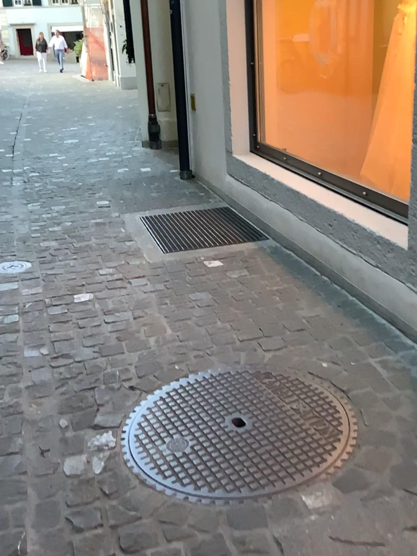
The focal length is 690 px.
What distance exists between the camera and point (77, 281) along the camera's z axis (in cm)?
354

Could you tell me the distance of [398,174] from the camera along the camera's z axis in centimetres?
405

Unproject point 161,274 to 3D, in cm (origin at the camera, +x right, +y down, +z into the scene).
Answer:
(-24, -2, 356)

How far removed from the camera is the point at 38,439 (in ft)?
7.23

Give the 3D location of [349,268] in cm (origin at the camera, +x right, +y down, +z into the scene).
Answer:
(64, -4, 309)

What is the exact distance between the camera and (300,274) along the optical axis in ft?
11.4

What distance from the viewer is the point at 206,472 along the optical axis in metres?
1.98

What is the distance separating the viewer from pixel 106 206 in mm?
4918

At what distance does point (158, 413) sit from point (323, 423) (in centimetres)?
54

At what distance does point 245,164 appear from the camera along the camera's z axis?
4.44m

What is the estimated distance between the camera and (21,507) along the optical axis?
6.26 feet

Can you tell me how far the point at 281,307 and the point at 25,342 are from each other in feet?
3.59

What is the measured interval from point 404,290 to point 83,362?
1.26 meters

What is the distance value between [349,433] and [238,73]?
10.2 ft

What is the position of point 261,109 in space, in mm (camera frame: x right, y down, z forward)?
(364, -1153, 4634)

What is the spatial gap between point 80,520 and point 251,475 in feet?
1.55

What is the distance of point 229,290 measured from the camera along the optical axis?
3.29m
